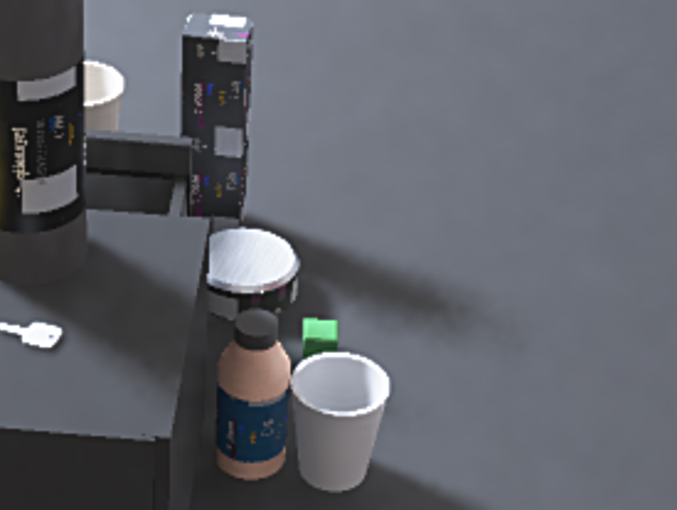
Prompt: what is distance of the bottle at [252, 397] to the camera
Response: 1.3 metres.

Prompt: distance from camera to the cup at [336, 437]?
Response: 1.3 metres.

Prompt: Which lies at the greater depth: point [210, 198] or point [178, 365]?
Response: Point [210, 198].

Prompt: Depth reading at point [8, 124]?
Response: 1.2 metres.

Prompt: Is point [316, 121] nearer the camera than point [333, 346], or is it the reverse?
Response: Point [333, 346].

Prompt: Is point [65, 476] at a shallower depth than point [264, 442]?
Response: Yes.

